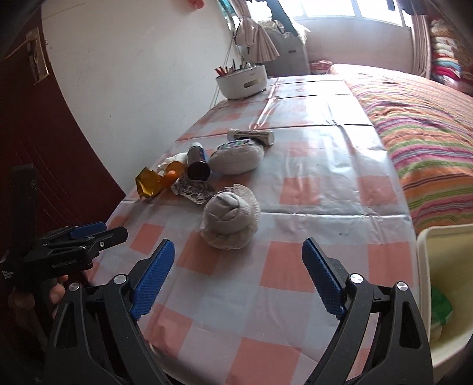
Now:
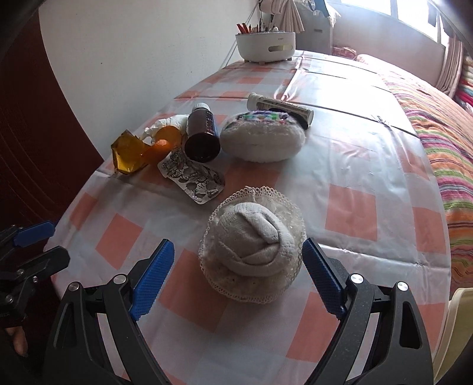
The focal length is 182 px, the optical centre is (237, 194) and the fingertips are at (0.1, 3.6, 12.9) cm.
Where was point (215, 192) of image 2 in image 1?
[209, 196]
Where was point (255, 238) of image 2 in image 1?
[225, 206]
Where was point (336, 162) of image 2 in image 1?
[290, 163]
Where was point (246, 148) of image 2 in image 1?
[224, 166]
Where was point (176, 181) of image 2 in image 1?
[184, 194]
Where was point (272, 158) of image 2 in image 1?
[242, 169]
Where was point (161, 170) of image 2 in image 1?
[173, 190]
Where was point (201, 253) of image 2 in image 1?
[201, 228]
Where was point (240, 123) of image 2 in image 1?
[218, 151]
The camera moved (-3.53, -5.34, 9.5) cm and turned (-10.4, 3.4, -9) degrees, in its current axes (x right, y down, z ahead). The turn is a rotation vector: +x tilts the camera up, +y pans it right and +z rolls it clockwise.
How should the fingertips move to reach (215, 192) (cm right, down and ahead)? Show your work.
Match in image 1: (209, 196)
Lens distortion: small
With the camera's turn undone = (209, 196) rotated by (10.4, -3.4, 9) degrees = (200, 157)
Shift in y = 157 - 192 = -35 px
Pixels from centre = 157 - 194 = -37 px
Depth = (focal length · move down - pixels from centre · move ahead) / shift = (182 · (-5.34) - (-37) · 9.5) / (-35) = (-971.88 - (-351.5)) / (-35) = -620.38 / (-35) = 17.7 cm
Right of the camera = (x - centre x) · depth / focal length = (215 - 237) · 17.7 / 182 = -2.1 cm
Down from the camera = (y - centre y) · depth / focal length = (192 - 194) · 17.7 / 182 = -0.2 cm
From the fingertips = (right, down, depth) - fingertips = (-2.1, -0.2, 17.7) - (0.1, 3.6, 12.9) = (-2.2, -3.8, 4.8) cm
Between the fingers? no
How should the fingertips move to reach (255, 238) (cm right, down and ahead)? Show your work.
Match in image 1: (225, 206)
Lens distortion: small
With the camera's turn undone = (225, 206) rotated by (10.4, -3.4, 9) degrees = (215, 170)
Shift in y = 170 - 238 = -68 px
Pixels from centre = 170 - 194 = -24 px
Depth = (focal length · move down - pixels from centre · move ahead) / shift = (182 · (-5.34) - (-24) · 9.5) / (-68) = (-971.88 - (-228)) / (-68) = -743.88 / (-68) = 10.9 cm
Right of the camera = (x - centre x) · depth / focal length = (255 - 237) · 10.9 / 182 = 1.1 cm
Down from the camera = (y - centre y) · depth / focal length = (238 - 194) · 10.9 / 182 = 2.6 cm
From the fingertips = (right, down, depth) - fingertips = (1.1, 2.6, 10.9) - (0.1, 3.6, 12.9) = (1.0, -1.0, -2.0) cm
Between the fingers? maybe
